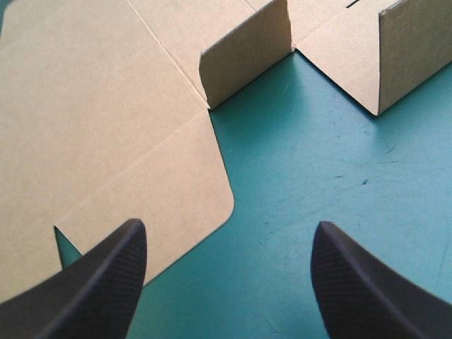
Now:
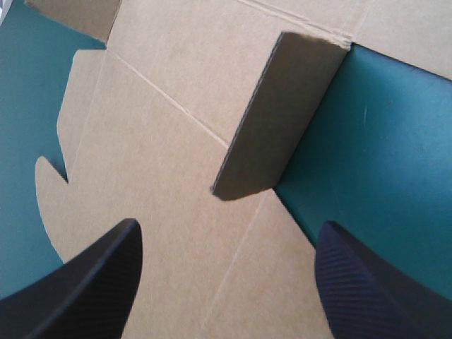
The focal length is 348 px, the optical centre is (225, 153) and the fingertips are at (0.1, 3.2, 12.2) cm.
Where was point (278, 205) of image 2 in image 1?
[207, 124]
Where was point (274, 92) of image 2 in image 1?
[260, 25]
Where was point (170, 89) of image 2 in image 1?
[154, 25]
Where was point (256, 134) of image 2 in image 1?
[238, 43]
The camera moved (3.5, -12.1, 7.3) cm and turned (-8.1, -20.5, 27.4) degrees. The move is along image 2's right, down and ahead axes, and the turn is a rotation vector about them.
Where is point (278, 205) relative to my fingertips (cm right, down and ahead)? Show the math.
Match in image 1: (207, 124)
Lens distortion: small
Without the rotation = (207, 124) rotated by (8.1, 20.5, -27.4) degrees = (306, 55)
Parallax in y = 55 - 205 = -150 px
Pixels from centre = 55 - 153 = -98 px
Depth = (focal length * move down - pixels from centre * move ahead) / parallax = (348 * (-12.1) - (-98) * 7.3) / (-150) = (-4210.8 - (-715.4)) / (-150) = -3495.4 / (-150) = 23.3 cm
Right of the camera = (x - centre x) * depth / focal length = (278 - 225) * 23.3 / 348 = 3.5 cm
Down from the camera = (y - centre y) * depth / focal length = (205 - 153) * 23.3 / 348 = 3.5 cm
From the fingertips = (right, down, depth) - fingertips = (3.5, 3.5, 23.3) - (0.1, 3.2, 12.2) = (3.4, 0.3, 11.1) cm
Between the fingers? no
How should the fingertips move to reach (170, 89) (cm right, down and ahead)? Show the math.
Match in image 1: (154, 25)
Lens distortion: small
Without the rotation = (154, 25) rotated by (8.1, 20.5, -27.4) degrees = (211, -7)
Parallax in y = -7 - 89 = -96 px
Pixels from centre = -7 - 153 = -160 px
Depth = (focal length * move down - pixels from centre * move ahead) / parallax = (348 * (-12.1) - (-160) * 7.3) / (-96) = (-4210.8 - (-1168)) / (-96) = -3042.8 / (-96) = 31.7 cm
Right of the camera = (x - centre x) * depth / focal length = (170 - 225) * 31.7 / 348 = -5.0 cm
Down from the camera = (y - centre y) * depth / focal length = (89 - 153) * 31.7 / 348 = -5.8 cm
From the fingertips = (right, down, depth) - fingertips = (-5.0, -5.8, 31.7) - (0.1, 3.2, 12.2) = (-5.1, -9.0, 19.5) cm
Between the fingers? no
